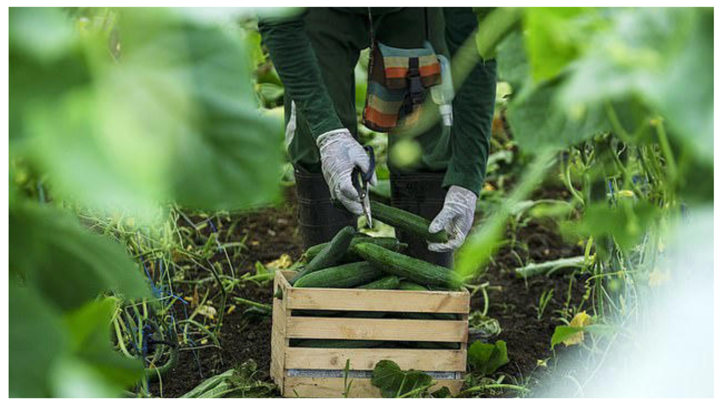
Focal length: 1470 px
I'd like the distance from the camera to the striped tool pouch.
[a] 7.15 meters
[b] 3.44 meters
[b] 3.44 meters

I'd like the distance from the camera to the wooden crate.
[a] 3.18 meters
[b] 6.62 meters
[a] 3.18 meters

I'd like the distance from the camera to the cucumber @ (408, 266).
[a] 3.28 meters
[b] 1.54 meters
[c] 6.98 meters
[a] 3.28 meters

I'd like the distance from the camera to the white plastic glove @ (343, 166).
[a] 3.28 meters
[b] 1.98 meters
[a] 3.28 meters

